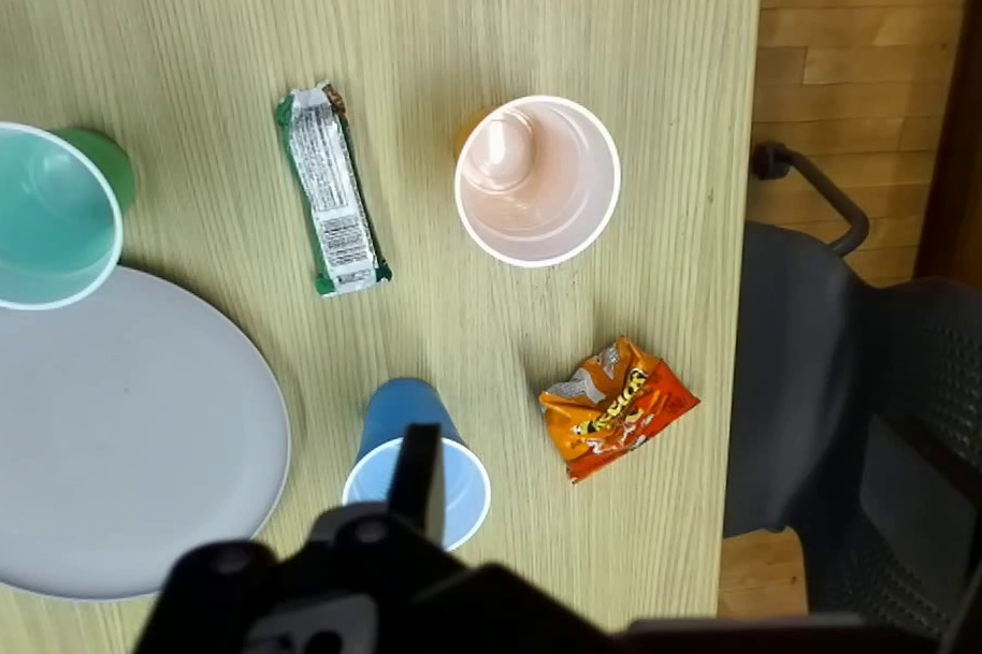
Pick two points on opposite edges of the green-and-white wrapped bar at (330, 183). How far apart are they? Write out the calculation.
Physical size ≈ 13.2 cm
Edge pixels: (307, 88), (356, 292)
Apparent size = sqrt((356 - 307)^2 + (292 - 88)^2) = 210 px
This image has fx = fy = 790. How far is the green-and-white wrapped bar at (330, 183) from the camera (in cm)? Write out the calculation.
Depth = focal length * physical size / apparent size = 790 * 13.2 / 210 = 49.7 cm
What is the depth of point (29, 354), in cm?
52.8
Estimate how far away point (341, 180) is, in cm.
50.1
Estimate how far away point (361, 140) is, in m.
0.519
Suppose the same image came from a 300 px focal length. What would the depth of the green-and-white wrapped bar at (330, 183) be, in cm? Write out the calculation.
Depth = focal length * physical size / apparent size = 300 * 13.2 / 210 = 18.9 cm
